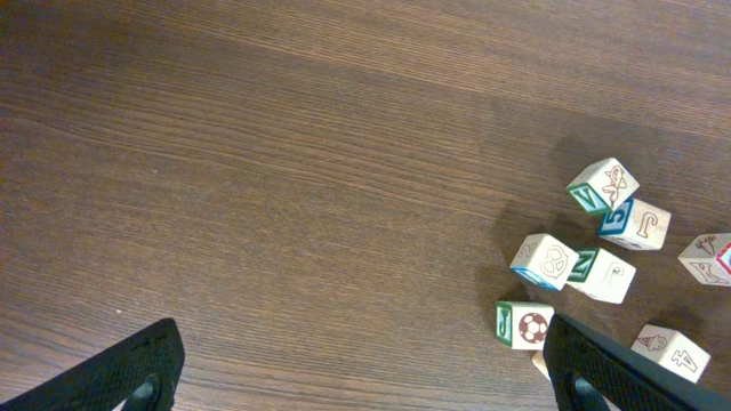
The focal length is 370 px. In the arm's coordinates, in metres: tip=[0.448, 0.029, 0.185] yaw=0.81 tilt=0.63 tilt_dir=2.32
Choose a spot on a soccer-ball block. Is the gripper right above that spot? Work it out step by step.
Soccer-ball block: pixel (704, 257)
Where the gripper would land: (352, 293)
Offset right in the picture ~ 0.270 m
Offset up in the picture ~ 0.030 m
Picture right, in the arm's axes = (cos(yaw), sin(yaw)) = (cos(0.81), sin(0.81)) = (0.689, 0.724)
Picture up, in the arm's axes = (-sin(yaw), cos(yaw)) = (-0.724, 0.689)
Move = offset right * picture right + offset up * picture up = 0.270 * (0.689, 0.724) + 0.030 * (-0.724, 0.689) = (0.164, 0.216) m
New position = tip + move = (0.448, 0.029) + (0.164, 0.216) = (0.612, 0.245) m
Length of the move = sqrt(0.164**2 + 0.216**2) = 0.271 m
Lined up (within 0.02 m)? 0.271 >= 0.02, so no
